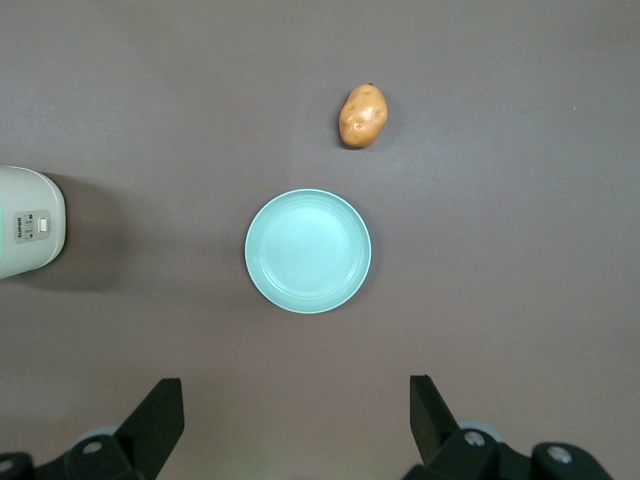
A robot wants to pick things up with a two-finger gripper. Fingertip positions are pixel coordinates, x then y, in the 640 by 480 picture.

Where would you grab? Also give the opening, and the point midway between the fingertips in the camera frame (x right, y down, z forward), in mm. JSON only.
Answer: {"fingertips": [[337, 105], [387, 131]], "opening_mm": 86, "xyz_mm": [58, -185, 583]}

